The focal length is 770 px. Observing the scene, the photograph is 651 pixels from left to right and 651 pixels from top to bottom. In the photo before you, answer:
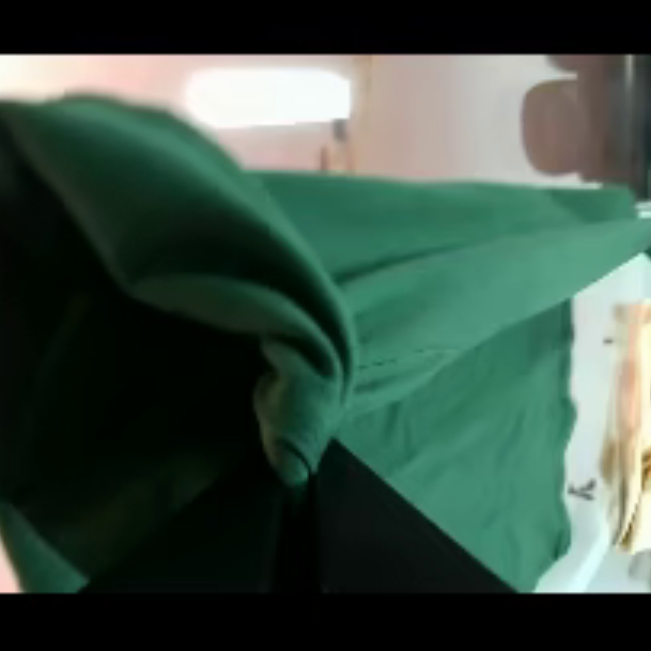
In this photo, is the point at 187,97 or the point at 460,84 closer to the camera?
the point at 187,97

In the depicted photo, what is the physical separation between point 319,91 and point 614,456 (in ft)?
2.476

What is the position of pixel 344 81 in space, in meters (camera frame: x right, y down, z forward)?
(0.009, -0.114, 0.362)

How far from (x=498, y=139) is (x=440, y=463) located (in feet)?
0.724

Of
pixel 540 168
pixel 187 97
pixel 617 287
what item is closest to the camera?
pixel 187 97

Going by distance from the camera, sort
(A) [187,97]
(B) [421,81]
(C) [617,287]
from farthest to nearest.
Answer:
(C) [617,287] > (B) [421,81] > (A) [187,97]

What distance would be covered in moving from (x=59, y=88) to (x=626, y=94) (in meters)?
0.697

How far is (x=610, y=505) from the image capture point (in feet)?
3.094

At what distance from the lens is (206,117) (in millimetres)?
286

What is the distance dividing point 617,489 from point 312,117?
0.783 meters

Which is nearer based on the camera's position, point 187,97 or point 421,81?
point 187,97

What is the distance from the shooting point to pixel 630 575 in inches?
41.46

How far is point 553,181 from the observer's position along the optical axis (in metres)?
0.627

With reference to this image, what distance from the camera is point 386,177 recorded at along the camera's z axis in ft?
1.319

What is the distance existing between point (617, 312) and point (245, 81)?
0.682 metres

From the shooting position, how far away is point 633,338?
94.0 cm

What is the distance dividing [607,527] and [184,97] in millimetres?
815

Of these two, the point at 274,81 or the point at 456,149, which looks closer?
the point at 274,81

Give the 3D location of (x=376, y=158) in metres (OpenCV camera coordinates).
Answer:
(0.026, -0.085, 0.392)

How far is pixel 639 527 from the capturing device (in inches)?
38.57

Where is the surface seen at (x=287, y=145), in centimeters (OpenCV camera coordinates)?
(-1.6, -7.7, 32.9)

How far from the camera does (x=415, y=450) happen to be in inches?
17.96

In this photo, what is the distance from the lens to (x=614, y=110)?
0.759m
